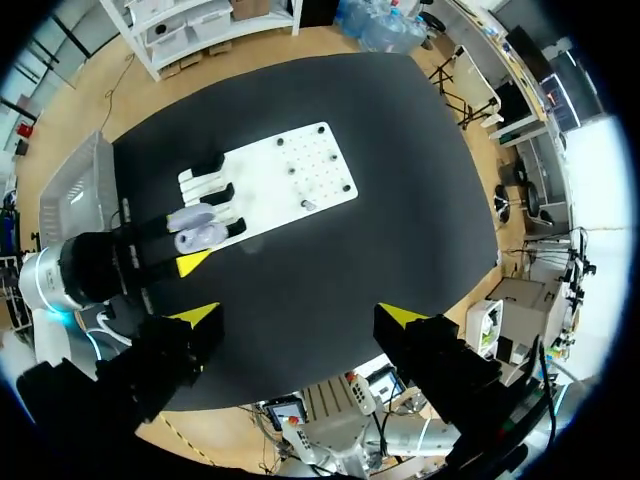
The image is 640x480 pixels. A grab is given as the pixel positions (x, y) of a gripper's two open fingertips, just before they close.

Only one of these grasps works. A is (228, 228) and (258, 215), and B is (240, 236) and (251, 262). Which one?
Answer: A

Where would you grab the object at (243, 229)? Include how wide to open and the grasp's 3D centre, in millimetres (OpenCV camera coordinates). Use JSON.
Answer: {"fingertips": [[235, 230], [254, 221]], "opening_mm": 36, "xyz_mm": [-101, -12, 334]}

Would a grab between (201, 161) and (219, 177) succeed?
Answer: Yes

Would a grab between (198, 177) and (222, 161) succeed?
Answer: No

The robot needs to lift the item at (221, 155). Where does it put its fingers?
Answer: [[208, 158], [215, 179]]

